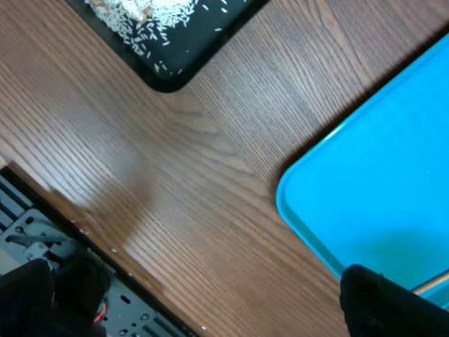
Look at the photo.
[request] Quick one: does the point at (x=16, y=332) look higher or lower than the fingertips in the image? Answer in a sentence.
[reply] In the image, the point at (x=16, y=332) appears lower than the fingertips.
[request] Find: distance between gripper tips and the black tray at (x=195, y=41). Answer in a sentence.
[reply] I estimate 10.3 in.
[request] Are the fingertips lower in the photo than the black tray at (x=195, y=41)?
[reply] Yes.
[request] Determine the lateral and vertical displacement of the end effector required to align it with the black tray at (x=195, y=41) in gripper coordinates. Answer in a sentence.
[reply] It's 0.1 in to the left and 2.1 in up.
